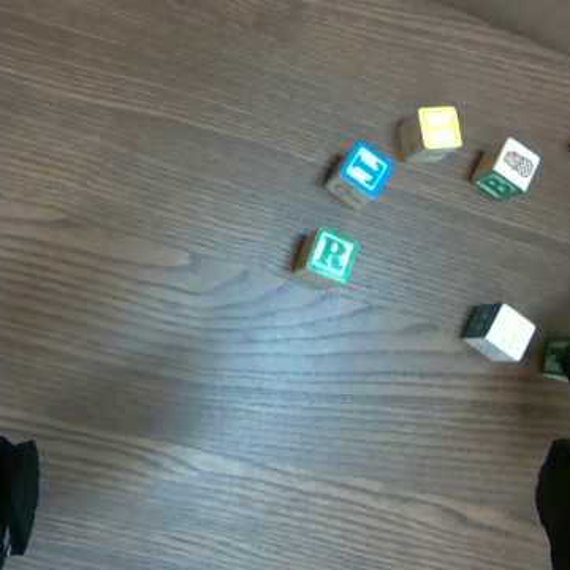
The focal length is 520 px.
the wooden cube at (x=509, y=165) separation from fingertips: 35 cm
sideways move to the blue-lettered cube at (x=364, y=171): 7 cm right
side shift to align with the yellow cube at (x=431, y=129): 12 cm right
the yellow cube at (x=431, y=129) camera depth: 36 cm
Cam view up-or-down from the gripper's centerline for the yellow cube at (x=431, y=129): up
